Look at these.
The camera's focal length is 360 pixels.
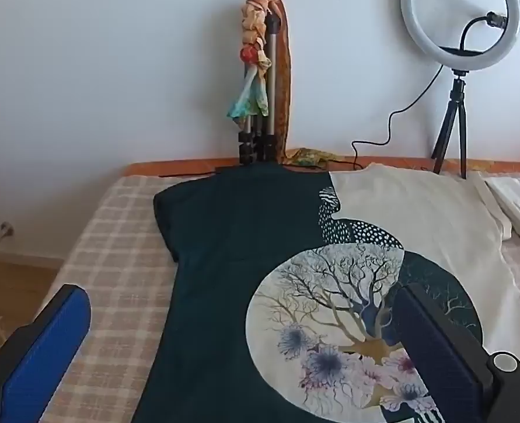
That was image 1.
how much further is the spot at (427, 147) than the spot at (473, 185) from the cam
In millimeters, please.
About 114 millimeters further away.
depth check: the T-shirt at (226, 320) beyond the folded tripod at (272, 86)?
no
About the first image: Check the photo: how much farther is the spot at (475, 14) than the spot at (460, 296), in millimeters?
158 millimeters, approximately.
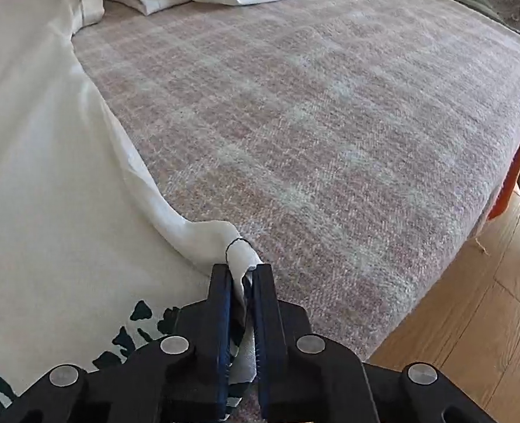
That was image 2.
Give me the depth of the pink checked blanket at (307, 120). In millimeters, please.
The pink checked blanket at (307, 120) sits about 191 millimeters away.
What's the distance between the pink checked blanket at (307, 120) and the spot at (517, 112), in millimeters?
The distance is about 201 millimeters.
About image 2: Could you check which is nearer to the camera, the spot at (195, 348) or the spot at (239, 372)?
Pretty sure it's the spot at (195, 348).
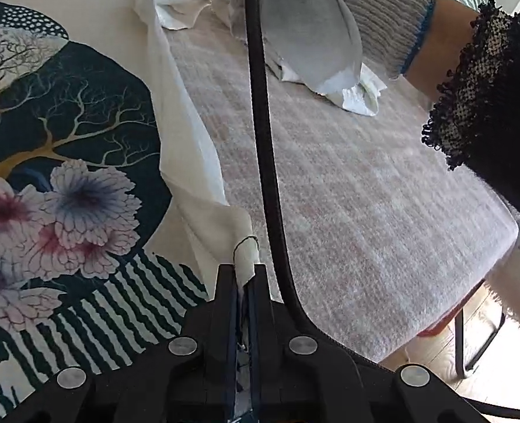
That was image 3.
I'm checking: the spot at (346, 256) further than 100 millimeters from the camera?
yes
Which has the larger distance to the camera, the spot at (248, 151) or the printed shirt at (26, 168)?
My answer is the spot at (248, 151).
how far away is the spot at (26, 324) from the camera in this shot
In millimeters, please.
Its depth is about 114 millimeters.
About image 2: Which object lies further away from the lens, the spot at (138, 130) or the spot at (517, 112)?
The spot at (517, 112), I'd say.
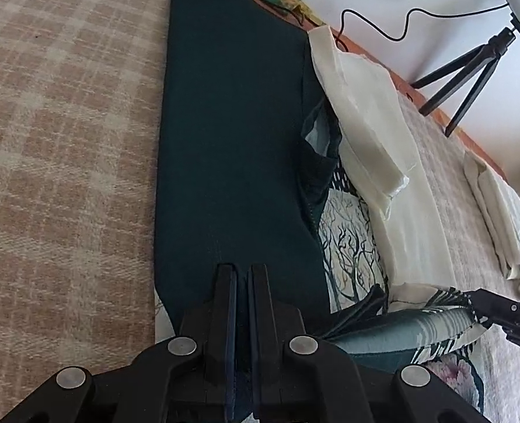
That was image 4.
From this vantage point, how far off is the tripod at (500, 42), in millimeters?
390 millimeters, roughly.
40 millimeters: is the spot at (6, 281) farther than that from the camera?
yes
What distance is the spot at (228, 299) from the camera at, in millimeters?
Maybe 103 millimeters.
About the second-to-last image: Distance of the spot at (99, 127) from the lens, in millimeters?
Maybe 203 millimeters.
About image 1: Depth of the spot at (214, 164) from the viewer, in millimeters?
It's about 710 millimeters away.
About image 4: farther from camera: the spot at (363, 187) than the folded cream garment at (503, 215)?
no
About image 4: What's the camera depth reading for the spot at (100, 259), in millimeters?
I'd estimate 132 millimeters.
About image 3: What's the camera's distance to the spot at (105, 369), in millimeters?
I'd estimate 120 millimeters.
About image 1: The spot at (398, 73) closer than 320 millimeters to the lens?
no
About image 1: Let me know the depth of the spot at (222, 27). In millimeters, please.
585 millimeters from the camera.
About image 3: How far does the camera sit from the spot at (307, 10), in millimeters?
Looks like 163 millimeters.
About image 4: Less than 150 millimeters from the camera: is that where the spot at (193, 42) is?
no
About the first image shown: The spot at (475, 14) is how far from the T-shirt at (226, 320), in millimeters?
They're about 716 millimeters apart.
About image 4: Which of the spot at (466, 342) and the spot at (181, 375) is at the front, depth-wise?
Pretty sure it's the spot at (181, 375).
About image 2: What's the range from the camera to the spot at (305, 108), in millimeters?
Close to 199 millimeters.
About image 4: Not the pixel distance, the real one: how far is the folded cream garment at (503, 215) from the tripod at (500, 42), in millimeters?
246 millimeters
